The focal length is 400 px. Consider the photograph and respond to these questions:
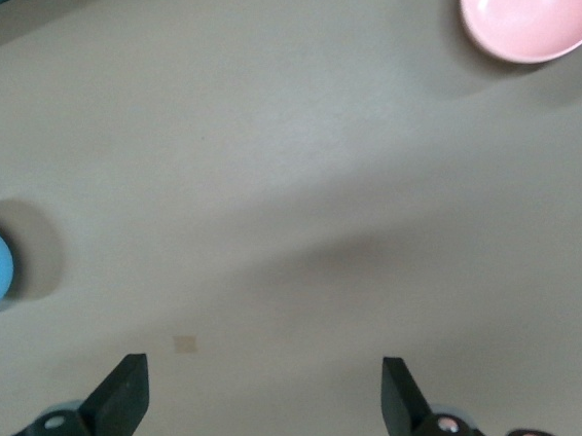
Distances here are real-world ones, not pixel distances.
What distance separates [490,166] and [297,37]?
0.26 metres

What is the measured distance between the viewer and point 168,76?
1.510 ft

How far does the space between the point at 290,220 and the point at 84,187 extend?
25.9 cm

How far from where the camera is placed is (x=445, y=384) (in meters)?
0.48

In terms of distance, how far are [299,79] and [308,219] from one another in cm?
15.9

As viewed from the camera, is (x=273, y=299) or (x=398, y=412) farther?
(x=273, y=299)

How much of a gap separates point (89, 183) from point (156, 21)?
0.21 m

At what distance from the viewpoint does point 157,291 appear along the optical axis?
50.4cm

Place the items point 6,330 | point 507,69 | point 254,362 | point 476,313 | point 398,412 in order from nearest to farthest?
point 398,412 < point 507,69 < point 476,313 < point 254,362 < point 6,330

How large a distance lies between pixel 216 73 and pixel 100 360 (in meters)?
0.40

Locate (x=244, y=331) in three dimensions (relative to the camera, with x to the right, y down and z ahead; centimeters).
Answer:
(-5.9, 14.3, 49.9)

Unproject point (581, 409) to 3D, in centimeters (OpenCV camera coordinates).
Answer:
(34.8, 23.0, 46.8)

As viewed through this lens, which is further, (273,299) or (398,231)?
(273,299)

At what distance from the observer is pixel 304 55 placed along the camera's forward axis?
1.443ft

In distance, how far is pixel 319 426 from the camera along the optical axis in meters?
0.51

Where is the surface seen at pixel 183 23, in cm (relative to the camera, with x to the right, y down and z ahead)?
(-12.1, -22.0, 44.9)

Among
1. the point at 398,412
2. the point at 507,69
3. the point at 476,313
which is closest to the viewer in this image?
the point at 398,412

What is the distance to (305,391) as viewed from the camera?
0.50 m

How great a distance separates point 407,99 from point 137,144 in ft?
1.04

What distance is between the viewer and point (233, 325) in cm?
49.9

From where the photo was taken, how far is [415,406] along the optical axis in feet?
0.37

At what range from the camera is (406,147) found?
443mm
